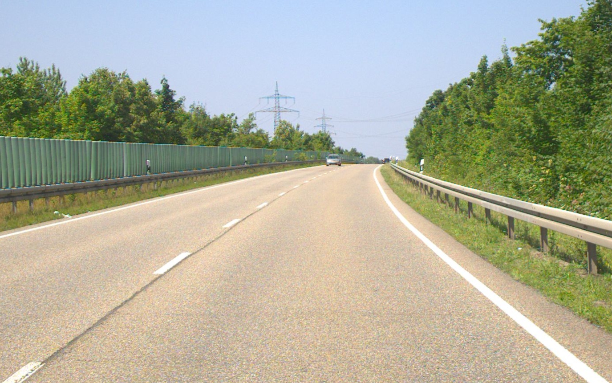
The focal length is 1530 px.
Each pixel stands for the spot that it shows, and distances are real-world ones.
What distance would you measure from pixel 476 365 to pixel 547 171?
39.7 metres

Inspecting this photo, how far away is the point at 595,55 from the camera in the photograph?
144 feet

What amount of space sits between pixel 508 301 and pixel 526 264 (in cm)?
544

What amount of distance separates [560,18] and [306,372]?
40.6 m

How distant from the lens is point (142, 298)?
15630 millimetres

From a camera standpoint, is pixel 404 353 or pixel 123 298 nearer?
pixel 404 353

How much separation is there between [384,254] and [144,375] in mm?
12400

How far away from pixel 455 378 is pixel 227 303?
17.2ft

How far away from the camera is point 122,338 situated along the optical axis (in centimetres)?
1216

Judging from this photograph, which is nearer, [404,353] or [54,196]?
[404,353]

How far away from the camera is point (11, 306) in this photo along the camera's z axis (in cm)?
1480

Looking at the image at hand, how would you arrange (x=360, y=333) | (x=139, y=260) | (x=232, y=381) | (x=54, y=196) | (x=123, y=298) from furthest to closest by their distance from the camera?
(x=54, y=196) → (x=139, y=260) → (x=123, y=298) → (x=360, y=333) → (x=232, y=381)

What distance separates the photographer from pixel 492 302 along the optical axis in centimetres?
1518

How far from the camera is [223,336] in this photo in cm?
1237

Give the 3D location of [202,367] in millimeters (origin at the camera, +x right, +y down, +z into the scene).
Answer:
(-719, 1215, 10637)

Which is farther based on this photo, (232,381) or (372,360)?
(372,360)

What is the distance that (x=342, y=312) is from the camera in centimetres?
1411

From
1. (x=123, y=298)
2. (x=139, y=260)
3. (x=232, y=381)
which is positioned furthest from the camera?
(x=139, y=260)

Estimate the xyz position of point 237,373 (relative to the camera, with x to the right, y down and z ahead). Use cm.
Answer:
(-46, 122, 1035)

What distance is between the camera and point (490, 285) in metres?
17.1

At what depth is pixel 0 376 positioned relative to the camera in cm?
1023

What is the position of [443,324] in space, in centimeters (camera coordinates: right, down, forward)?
(120, 115, 1326)

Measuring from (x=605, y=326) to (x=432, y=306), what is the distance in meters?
2.16
